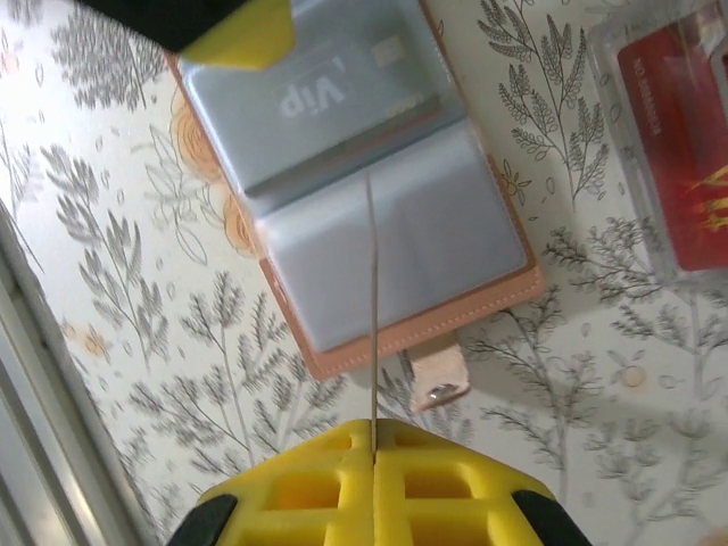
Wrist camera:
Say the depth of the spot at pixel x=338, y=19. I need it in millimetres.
167 mm
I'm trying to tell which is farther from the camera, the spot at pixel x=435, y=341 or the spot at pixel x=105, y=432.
the spot at pixel x=105, y=432
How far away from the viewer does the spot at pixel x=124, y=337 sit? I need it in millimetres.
209 mm
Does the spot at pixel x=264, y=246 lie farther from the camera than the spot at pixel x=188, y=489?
nope
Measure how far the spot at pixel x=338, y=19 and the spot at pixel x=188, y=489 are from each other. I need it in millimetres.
222 mm
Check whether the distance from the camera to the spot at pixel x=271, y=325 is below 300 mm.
yep
